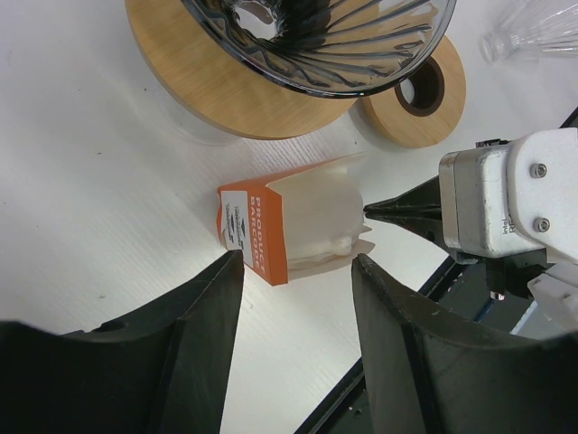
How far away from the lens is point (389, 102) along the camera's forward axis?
12.83 inches

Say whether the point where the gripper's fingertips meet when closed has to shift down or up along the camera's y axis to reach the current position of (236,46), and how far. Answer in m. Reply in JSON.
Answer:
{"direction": "up", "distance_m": 0.068}

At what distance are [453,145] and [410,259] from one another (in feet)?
0.449

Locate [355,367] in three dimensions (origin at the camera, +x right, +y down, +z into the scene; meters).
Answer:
(0.064, 0.155, 0.363)

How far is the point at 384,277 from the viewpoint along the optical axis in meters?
0.113

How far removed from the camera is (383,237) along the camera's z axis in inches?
14.34

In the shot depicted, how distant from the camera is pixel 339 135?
1.102 feet

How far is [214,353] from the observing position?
0.103 m

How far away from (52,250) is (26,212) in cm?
3.1

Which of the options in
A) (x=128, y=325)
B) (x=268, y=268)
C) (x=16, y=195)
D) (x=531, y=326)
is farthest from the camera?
(x=531, y=326)

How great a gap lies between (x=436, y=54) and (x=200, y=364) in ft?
1.184

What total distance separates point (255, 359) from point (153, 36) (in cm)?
26.9

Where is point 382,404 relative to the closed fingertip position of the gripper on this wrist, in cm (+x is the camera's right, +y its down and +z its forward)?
(2.3, 3.2, -5.4)

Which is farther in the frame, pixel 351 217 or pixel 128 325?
pixel 351 217

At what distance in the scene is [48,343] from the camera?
0.040 m

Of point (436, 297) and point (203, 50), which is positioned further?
point (436, 297)

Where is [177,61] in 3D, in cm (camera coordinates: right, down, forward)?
(-4.8, -6.4, 14.4)

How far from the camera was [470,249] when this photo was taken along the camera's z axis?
0.138m

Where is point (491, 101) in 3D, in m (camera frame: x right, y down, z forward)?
(0.233, -0.136, 0.411)

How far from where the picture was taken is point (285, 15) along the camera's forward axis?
0.577 ft

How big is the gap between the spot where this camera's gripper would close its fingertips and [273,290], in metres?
0.179

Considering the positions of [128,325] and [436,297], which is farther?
[436,297]

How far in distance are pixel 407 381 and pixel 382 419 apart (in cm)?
3.1

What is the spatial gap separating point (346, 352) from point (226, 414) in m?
0.128

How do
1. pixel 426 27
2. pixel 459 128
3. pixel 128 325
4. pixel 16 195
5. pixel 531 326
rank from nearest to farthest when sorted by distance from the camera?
pixel 128 325 < pixel 426 27 < pixel 16 195 < pixel 459 128 < pixel 531 326

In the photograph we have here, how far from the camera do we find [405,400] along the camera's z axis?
7.5 cm

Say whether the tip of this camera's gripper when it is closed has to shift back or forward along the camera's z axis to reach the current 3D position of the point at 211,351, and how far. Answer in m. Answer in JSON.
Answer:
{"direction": "back", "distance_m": 0.049}
